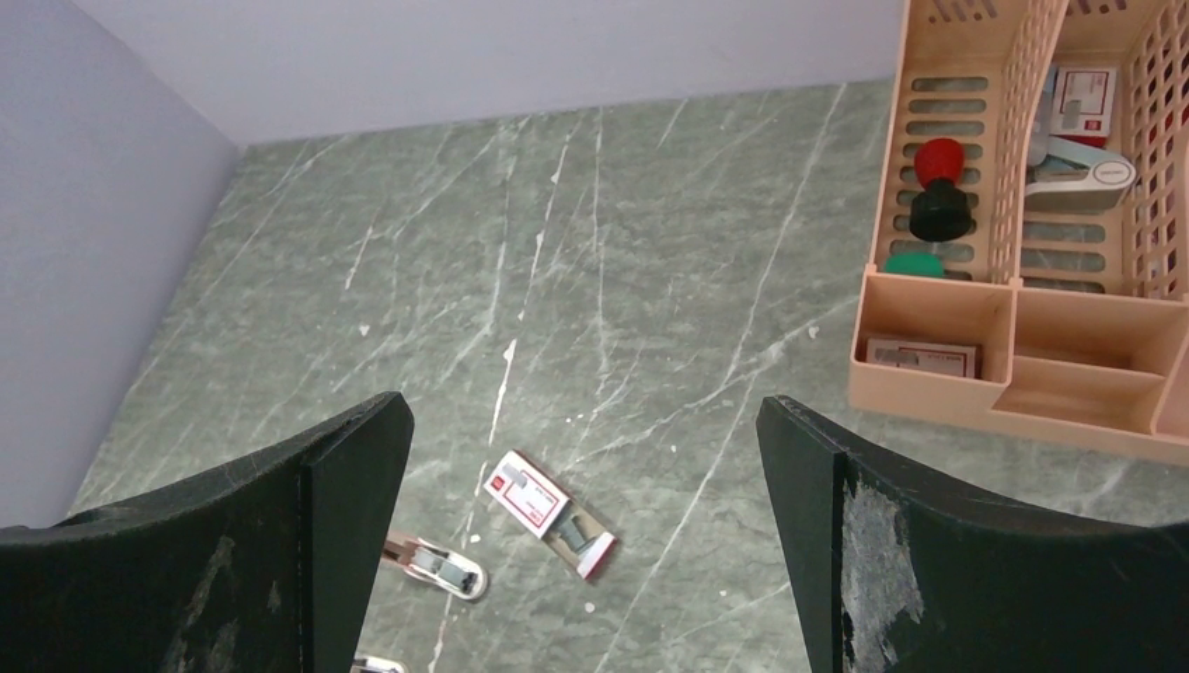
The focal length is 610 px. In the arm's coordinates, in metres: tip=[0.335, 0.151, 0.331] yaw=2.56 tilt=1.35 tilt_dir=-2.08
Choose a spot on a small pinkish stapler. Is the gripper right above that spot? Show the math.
Small pinkish stapler: at (438, 571)
Where the gripper would land: (745, 561)
Gap right in the picture ≈ -0.239 m
Gap up in the picture ≈ -0.001 m
Picture right, in the arm's axes = (cos(yaw), sin(yaw)) = (cos(2.56), sin(2.56)) = (-0.836, 0.549)
Picture up, in the arm's axes = (-sin(yaw), cos(yaw)) = (-0.549, -0.836)
Move = gap right · picture right + gap up · picture up = -0.239 · (-0.836, 0.549) + (-0.001) · (-0.549, -0.836) = (0.200, -0.130) m
New position = tip + move = (0.335, 0.151) + (0.200, -0.130) = (0.535, 0.021) m
Length of the move = √(0.200² + (-0.130)²) = 0.239 m
Lined up (within 0.02 m)? 0.239 ≥ 0.02, so no
